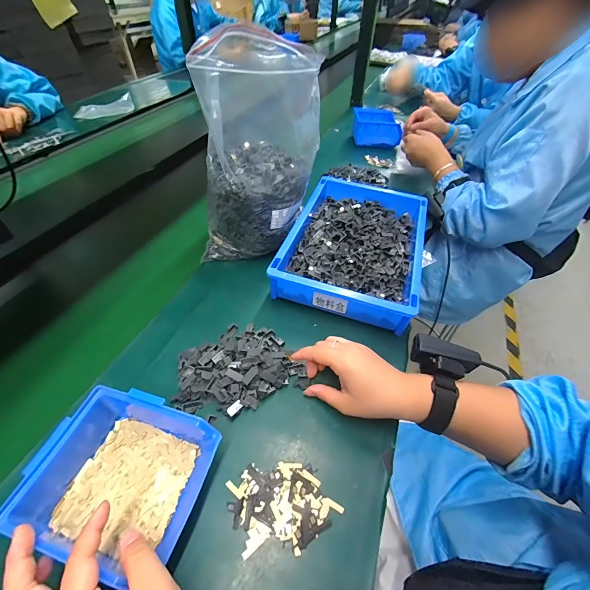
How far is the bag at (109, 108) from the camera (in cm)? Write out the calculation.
Opposite edges: (74, 118), (132, 100)
Real size ~ 21.4 cm
Apparent size = sqrt((132 - 74)**2 + (118 - 100)**2) = 61 px
Focal length ~ 300 px
Depth = focal length * real size / apparent size = 300 * 21.4 / 61 = 105.2 cm
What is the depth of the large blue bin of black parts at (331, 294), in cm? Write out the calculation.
Opposite edges: (268, 266), (418, 310)
Real size ~ 27.1 cm
Apparent size = sqrt((418 - 268)**2 + (310 - 266)**2) = 156 px
Depth = focal length * real size / apparent size = 300 * 27.1 / 156 = 52.1 cm
